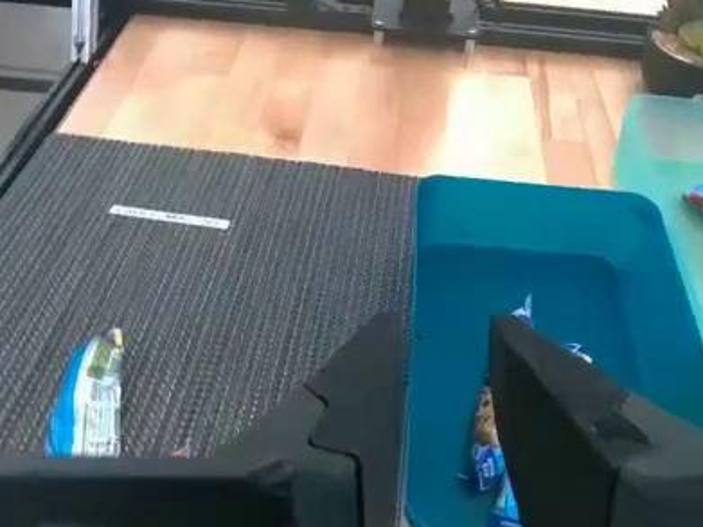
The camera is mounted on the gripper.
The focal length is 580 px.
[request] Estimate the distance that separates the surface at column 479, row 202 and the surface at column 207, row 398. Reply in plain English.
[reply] Measured point to point, the surface at column 479, row 202 and the surface at column 207, row 398 are 24.5 cm apart.
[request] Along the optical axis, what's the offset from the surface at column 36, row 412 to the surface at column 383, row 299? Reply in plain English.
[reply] From the viewpoint, the surface at column 383, row 299 is farther than the surface at column 36, row 412 by approximately 6.0 cm.
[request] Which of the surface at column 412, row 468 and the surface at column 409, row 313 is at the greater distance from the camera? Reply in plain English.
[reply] Out of the surface at column 412, row 468 and the surface at column 409, row 313, the one further from the camera is the surface at column 409, row 313.
